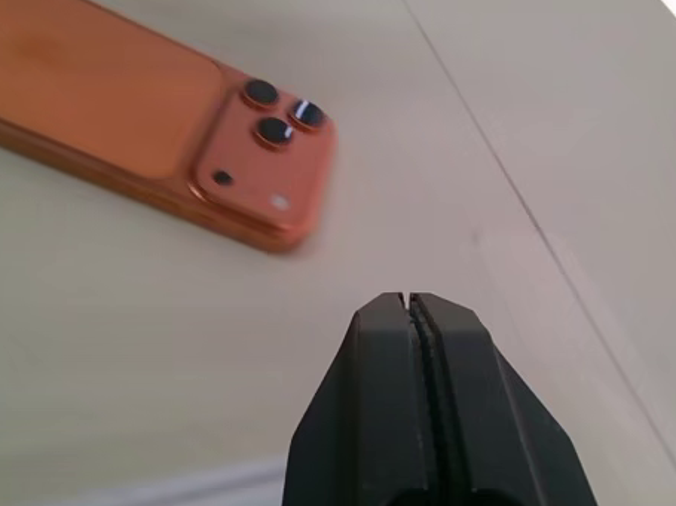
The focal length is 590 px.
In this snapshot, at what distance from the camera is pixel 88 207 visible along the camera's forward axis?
0.627ft

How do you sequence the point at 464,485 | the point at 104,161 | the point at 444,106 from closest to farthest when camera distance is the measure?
the point at 464,485
the point at 104,161
the point at 444,106

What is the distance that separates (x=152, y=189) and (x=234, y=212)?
0.088ft

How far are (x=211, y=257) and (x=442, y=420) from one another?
145 mm

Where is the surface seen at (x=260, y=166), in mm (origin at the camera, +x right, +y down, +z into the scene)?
(-27, -30, 210)

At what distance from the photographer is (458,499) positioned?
2.25 inches

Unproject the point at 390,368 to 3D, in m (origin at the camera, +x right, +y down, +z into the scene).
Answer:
(0.006, 0.014, 0.070)

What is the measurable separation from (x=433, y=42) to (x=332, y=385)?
0.307m

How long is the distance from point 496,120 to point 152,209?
7.89 inches

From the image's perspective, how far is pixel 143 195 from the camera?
0.193m

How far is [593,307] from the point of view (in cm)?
25.9

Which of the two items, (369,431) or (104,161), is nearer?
(369,431)

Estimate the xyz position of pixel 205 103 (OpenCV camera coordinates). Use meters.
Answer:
(-0.049, -0.055, 0.220)

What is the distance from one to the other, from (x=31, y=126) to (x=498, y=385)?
171mm

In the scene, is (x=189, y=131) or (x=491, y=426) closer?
(x=491, y=426)

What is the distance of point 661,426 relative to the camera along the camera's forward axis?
0.230 m

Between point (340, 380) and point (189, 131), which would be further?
point (189, 131)

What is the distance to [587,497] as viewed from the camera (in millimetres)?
61

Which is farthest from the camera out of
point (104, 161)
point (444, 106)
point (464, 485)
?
point (444, 106)

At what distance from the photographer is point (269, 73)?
26.4 cm

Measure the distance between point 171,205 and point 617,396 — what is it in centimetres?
18.7

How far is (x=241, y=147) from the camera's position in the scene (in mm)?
211

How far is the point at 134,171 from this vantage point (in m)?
0.190
